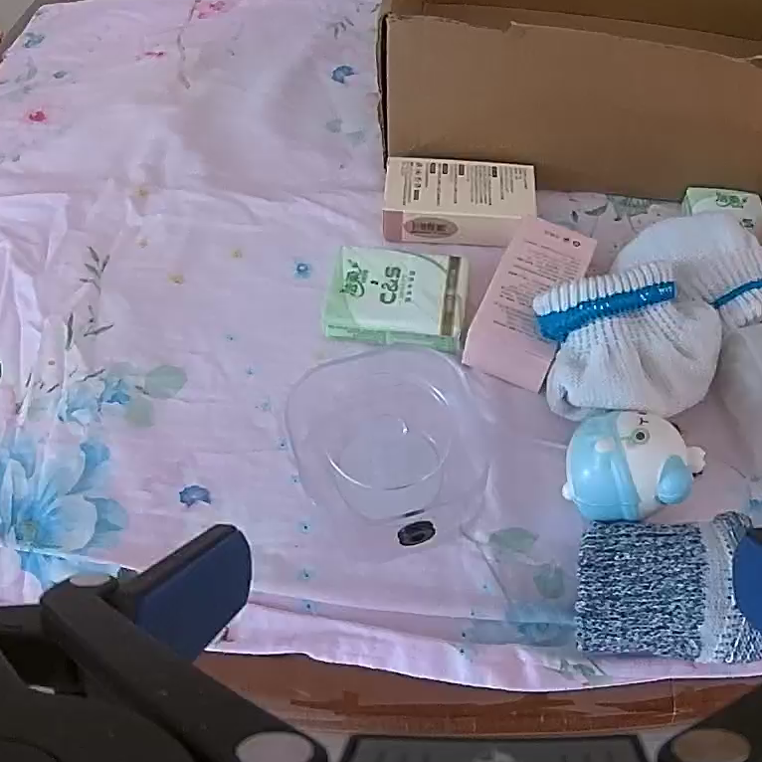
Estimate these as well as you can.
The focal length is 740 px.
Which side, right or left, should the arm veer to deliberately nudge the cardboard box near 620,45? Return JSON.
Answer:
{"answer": "right"}
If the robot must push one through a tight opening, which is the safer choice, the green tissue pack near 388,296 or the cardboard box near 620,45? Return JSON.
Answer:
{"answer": "the green tissue pack"}
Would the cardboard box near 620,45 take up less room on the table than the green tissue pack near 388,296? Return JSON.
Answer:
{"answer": "no"}
